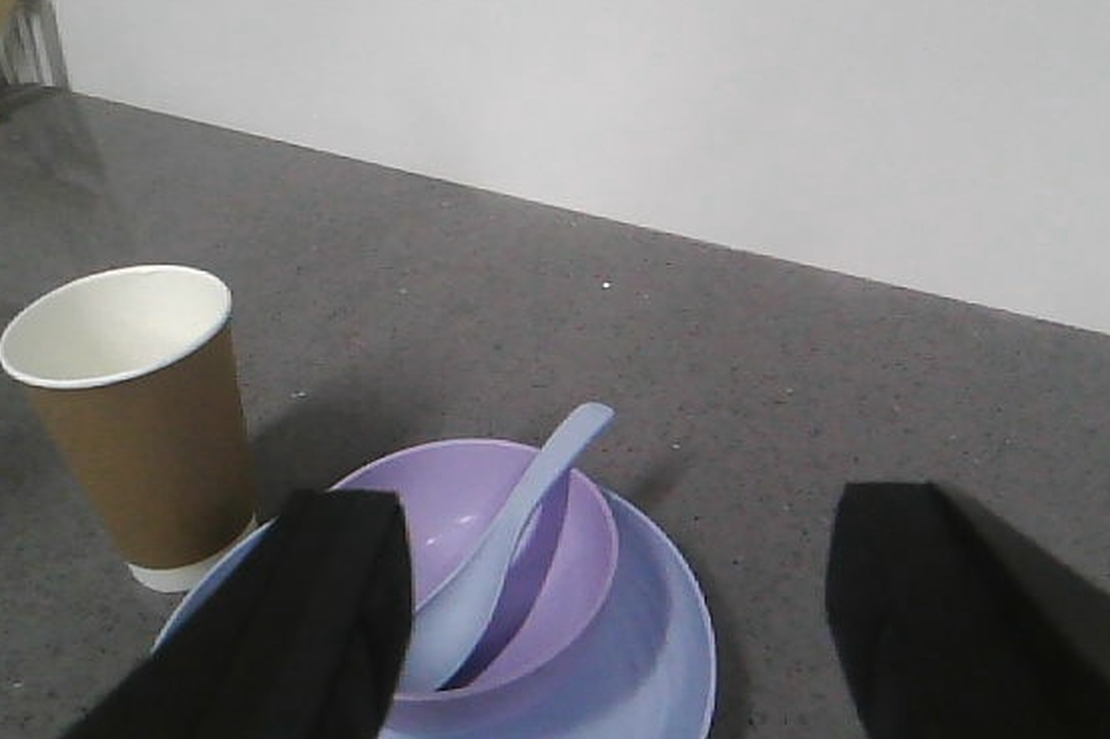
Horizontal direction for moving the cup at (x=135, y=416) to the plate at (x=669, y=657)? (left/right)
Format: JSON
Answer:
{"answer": "right"}
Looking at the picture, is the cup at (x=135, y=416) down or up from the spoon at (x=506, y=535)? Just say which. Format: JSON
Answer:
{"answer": "up"}
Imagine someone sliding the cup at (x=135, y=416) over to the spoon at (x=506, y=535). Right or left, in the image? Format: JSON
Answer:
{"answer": "right"}
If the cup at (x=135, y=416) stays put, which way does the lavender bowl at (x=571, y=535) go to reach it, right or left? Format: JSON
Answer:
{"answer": "left"}
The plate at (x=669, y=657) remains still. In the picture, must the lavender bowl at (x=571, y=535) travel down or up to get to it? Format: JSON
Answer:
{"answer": "down"}
